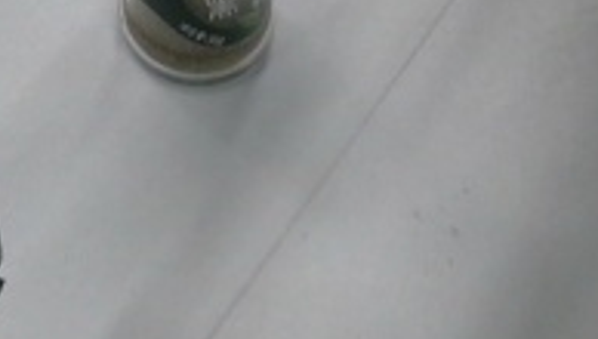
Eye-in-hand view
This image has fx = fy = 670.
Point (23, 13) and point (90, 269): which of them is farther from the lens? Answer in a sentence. Point (23, 13) is further.
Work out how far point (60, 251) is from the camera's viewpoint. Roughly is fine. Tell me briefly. Estimated at 16 cm.
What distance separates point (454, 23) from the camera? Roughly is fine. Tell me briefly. About 21 cm from the camera.
